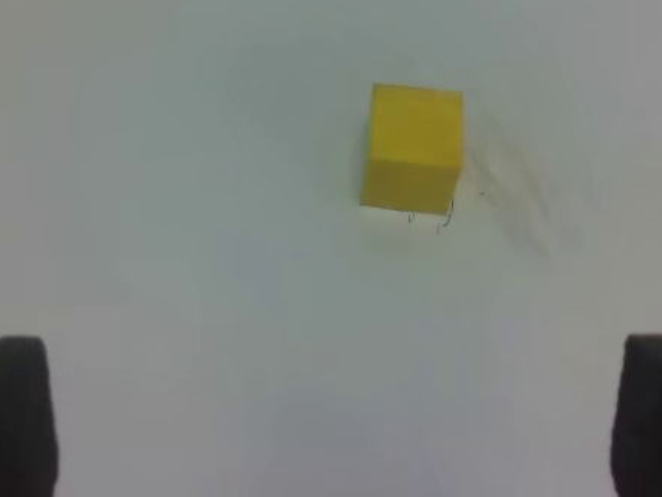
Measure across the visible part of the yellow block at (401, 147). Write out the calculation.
True size ≈ 3.8 cm
Opposite edges: (368, 144), (463, 155)
Size in pixels = √((463 - 368)² + (155 - 144)²) = 96 px
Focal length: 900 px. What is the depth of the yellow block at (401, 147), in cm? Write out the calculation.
Depth = focal length × true size / size in pixels = 900 × 3.8 / 96 = 35.6 cm
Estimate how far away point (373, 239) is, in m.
0.399
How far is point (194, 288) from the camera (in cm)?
38.5
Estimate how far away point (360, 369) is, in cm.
36.6
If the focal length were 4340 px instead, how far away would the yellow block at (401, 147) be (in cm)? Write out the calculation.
Depth = focal length × true size / size in pixels = 4340 × 3.8 / 96 = 171.8 cm
